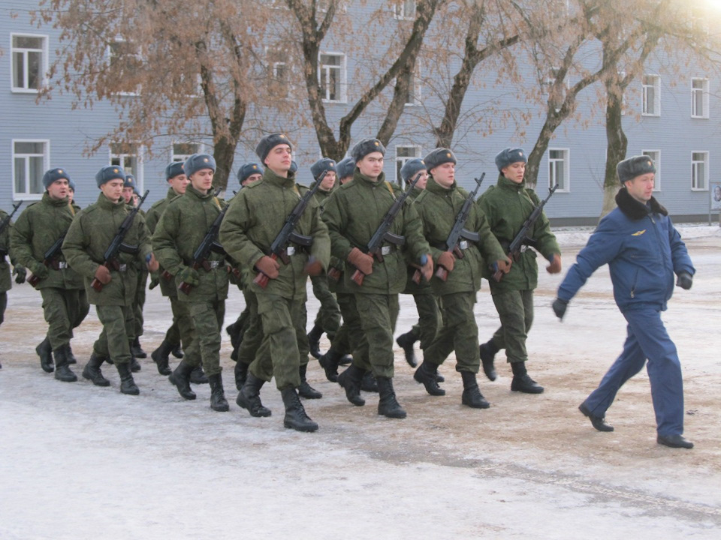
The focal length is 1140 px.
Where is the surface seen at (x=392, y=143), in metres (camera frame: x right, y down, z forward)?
(0.91, -3.60, 32.56)

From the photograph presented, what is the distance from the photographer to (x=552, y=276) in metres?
20.0

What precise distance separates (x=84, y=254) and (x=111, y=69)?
12976 millimetres

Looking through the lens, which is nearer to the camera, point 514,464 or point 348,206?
point 514,464

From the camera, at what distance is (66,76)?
2134 centimetres

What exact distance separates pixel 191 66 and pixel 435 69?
5718mm

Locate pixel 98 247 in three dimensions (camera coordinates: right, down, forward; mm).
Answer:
(-2057, -174, 8984)

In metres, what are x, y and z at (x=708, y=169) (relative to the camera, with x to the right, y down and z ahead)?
(14.26, -4.14, 46.84)

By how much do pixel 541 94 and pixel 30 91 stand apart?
14208 millimetres

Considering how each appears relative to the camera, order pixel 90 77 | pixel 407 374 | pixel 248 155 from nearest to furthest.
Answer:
pixel 407 374 → pixel 90 77 → pixel 248 155

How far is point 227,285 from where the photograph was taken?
331 inches

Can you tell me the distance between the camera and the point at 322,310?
33.4 ft

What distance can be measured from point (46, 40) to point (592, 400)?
26.1 meters

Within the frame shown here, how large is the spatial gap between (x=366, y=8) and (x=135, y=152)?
12799mm

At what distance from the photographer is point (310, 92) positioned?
21.8 metres

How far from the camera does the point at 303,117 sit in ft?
75.0

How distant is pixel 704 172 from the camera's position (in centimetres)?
4688

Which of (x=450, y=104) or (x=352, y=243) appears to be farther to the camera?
(x=450, y=104)

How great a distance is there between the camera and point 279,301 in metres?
7.35

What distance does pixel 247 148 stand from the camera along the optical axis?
78.7 feet

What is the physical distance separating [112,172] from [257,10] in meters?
12.1

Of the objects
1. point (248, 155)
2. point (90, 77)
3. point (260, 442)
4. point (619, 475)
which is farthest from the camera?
point (248, 155)

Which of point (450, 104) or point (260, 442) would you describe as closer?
point (260, 442)
